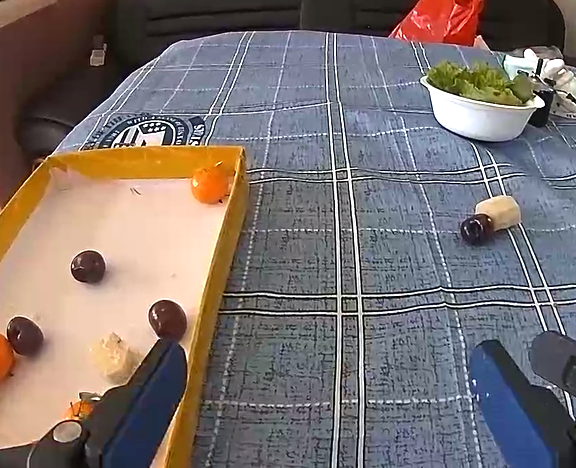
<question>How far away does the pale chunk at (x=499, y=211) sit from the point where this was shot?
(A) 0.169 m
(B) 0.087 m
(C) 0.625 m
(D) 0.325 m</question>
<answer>D</answer>
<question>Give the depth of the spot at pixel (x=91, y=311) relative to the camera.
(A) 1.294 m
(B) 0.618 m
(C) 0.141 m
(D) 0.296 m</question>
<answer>D</answer>
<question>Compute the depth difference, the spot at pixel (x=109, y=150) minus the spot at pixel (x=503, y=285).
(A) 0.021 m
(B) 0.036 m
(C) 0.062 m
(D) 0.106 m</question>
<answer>D</answer>
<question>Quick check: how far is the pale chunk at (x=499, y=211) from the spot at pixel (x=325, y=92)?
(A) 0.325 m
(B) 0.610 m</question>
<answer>A</answer>
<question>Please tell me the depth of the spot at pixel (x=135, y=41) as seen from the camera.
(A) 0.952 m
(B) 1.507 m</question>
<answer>B</answer>
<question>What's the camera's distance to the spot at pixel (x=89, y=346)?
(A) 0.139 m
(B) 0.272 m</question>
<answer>B</answer>
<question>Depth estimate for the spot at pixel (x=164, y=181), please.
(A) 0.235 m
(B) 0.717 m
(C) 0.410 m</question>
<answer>C</answer>
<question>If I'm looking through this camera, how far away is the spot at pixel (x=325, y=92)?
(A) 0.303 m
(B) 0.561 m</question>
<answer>B</answer>
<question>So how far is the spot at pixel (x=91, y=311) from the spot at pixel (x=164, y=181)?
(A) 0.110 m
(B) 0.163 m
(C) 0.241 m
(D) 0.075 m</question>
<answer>B</answer>
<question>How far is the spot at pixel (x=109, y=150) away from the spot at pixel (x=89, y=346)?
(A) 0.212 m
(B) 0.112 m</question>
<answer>A</answer>
